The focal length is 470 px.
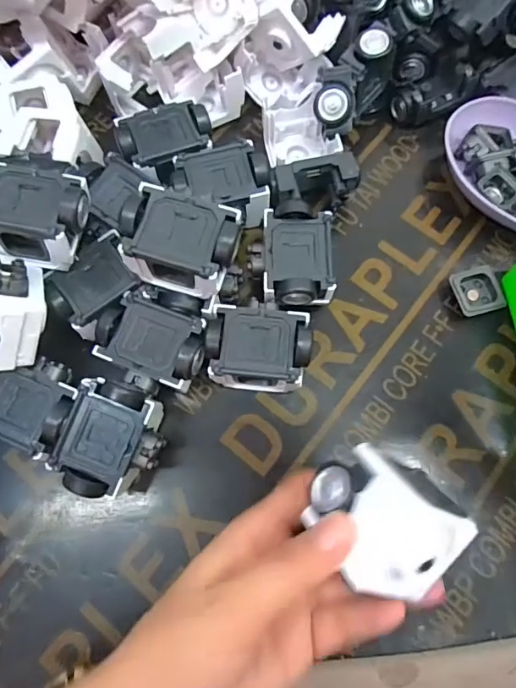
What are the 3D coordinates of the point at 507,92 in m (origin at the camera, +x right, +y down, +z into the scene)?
(0.180, -0.181, 0.339)

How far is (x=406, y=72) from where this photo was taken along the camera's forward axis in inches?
14.03

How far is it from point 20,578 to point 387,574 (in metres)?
0.22

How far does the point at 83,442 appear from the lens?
26.0cm

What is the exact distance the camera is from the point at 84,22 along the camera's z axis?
1.100ft

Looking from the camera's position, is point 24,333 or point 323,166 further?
point 323,166

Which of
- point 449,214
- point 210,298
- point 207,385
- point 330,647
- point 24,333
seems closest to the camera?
point 330,647

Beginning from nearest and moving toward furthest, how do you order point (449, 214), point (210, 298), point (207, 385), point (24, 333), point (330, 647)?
point (330, 647) → point (24, 333) → point (210, 298) → point (207, 385) → point (449, 214)

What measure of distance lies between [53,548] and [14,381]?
0.10 metres

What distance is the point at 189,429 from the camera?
0.30m

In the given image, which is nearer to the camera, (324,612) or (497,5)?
(324,612)

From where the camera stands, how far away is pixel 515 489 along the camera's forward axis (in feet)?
0.94

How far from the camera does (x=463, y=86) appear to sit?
348 mm

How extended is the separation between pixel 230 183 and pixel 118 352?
0.13 meters

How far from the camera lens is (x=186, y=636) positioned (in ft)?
0.60

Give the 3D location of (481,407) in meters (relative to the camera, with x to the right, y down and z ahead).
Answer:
(0.144, 0.041, 0.302)

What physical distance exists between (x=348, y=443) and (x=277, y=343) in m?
0.08

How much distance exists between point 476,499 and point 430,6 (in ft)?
1.07

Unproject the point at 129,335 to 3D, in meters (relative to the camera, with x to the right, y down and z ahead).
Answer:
(-0.076, -0.005, 0.276)

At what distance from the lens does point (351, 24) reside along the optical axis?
1.082 ft

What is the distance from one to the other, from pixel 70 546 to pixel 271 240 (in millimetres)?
221

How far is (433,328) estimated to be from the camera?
0.32 m
